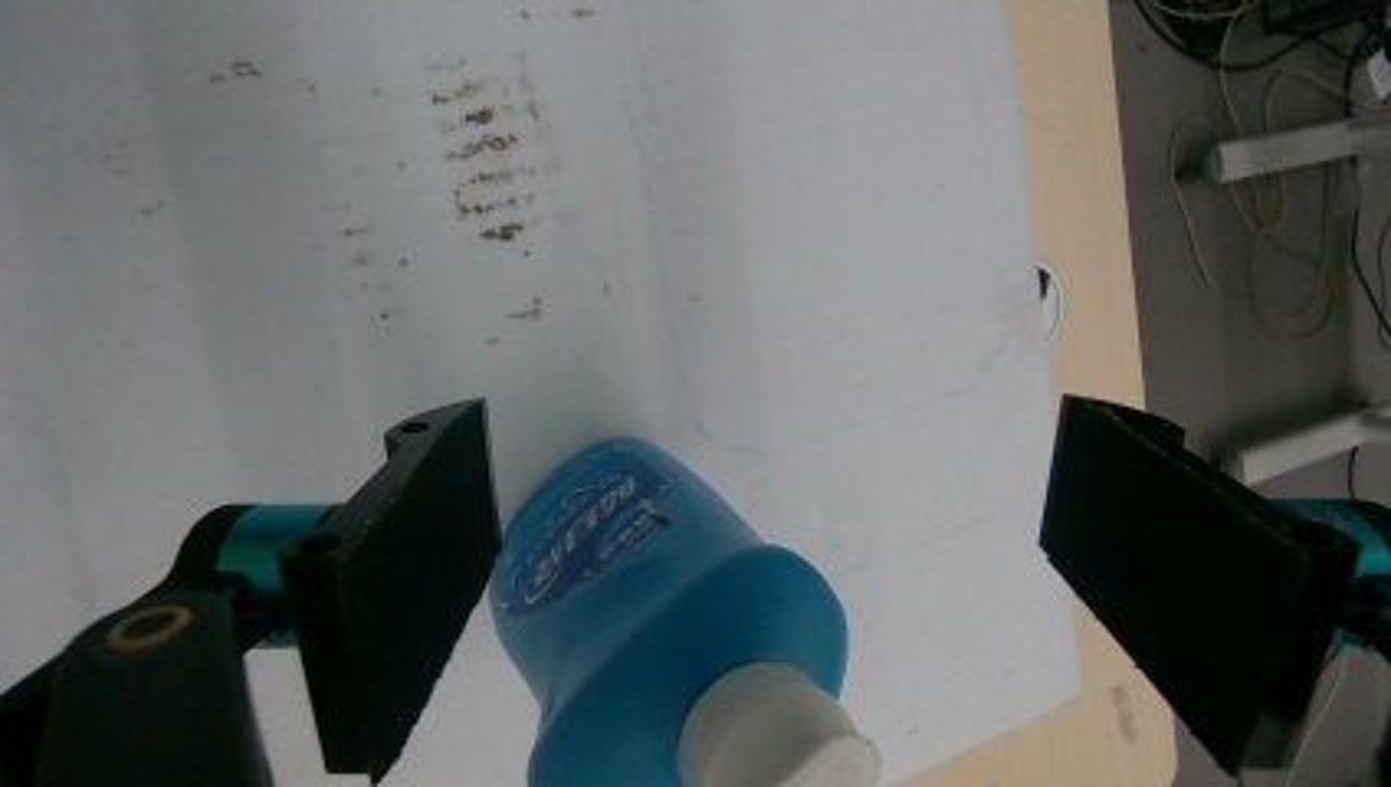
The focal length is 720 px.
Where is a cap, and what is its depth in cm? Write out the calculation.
Location: (769, 736)
Endpoints: (687, 724), (851, 724)
Size in pixels = 851 − 687 = 164 px
Physical size ≈ 3.0 cm
Distance = focal length × physical size / size in pixels = 720 × 3.0 / 164 = 13.2 cm
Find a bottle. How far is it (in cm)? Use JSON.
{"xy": [674, 624], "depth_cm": 14.9}
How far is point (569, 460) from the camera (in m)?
0.301
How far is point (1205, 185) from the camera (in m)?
1.418
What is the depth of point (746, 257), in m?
0.321
